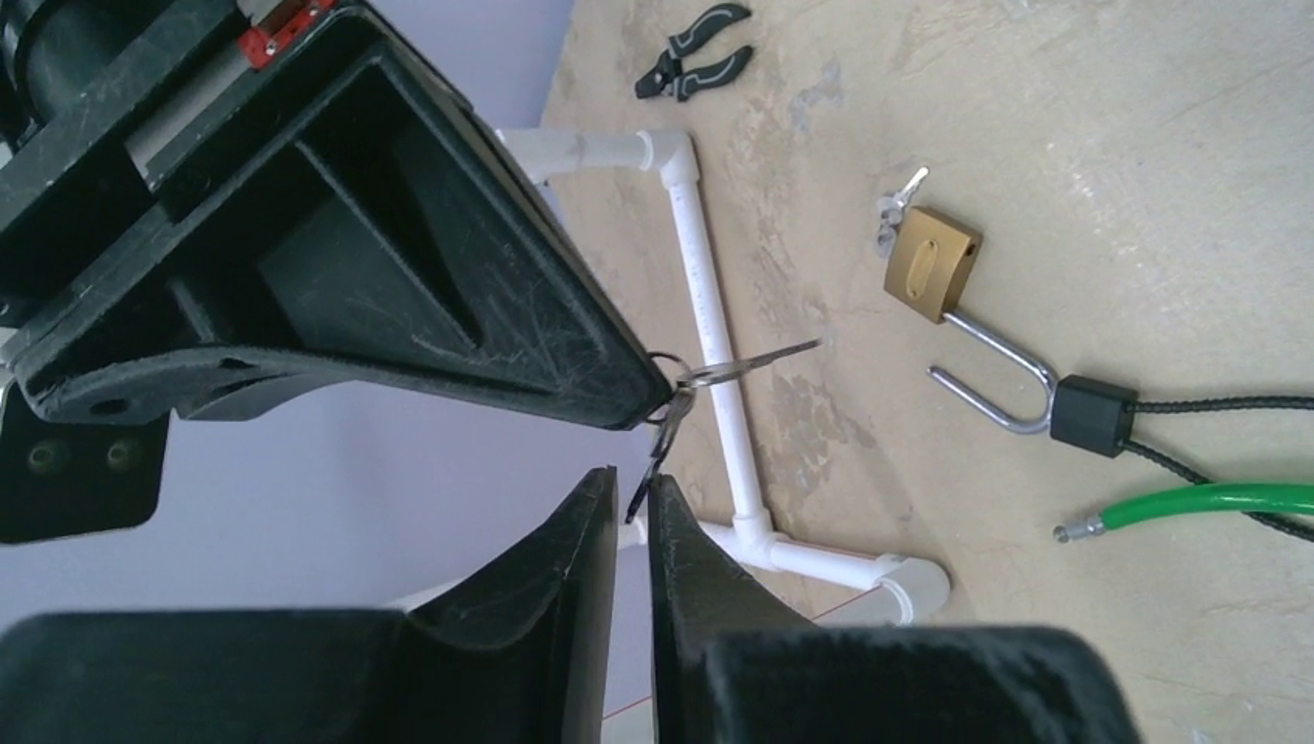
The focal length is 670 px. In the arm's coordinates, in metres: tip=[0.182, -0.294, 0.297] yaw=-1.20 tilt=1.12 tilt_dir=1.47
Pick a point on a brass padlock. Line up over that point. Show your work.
Brass padlock: pixel (933, 264)
Spot straight below the gripper: (1244, 306)
Gap right in the image ≈ -0.142 m
Gap up in the image ≈ -0.013 m (measured parallel to the ground, though from here the point appears above the landing spot)
Image right, in the arm's axes = (cos(yaw), sin(yaw)) = (cos(-1.20), sin(-1.20)) = (0.362, -0.932)
Image up, in the arm's axes = (-sin(yaw), cos(yaw)) = (0.932, 0.362)
Move = gap right × image right + gap up × image up = -0.142 × (0.362, -0.932) + (-0.013) × (0.932, 0.362) = (-0.064, 0.128) m
New position = tip + move = (0.182, -0.294) + (-0.064, 0.128) = (0.118, -0.166) m
Length of the move = √((-0.064)² + 0.128²) = 0.143 m
Lined up already (within 0.02 m)? 0.143 ≥ 0.02, so no
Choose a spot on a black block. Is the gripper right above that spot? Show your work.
Black block: pixel (1093, 414)
Spot straight below the gripper: (1244, 306)
Gap right in the image ≈ -0.035 m
Gap up in the image ≈ -0.063 m
Image right, in the arm's axes = (cos(yaw), sin(yaw)) = (cos(-1.20), sin(-1.20)) = (0.362, -0.932)
Image up, in the arm's axes = (-sin(yaw), cos(yaw)) = (0.932, 0.362)
Move = gap right × image right + gap up × image up = -0.035 × (0.362, -0.932) + (-0.063) × (0.932, 0.362) = (-0.071, 0.010) m
New position = tip + move = (0.182, -0.294) + (-0.071, 0.010) = (0.111, -0.284) m
Length of the move = √((-0.071)² + 0.010²) = 0.072 m
Lined up (within 0.02 m)? 0.072 ≥ 0.02, so no
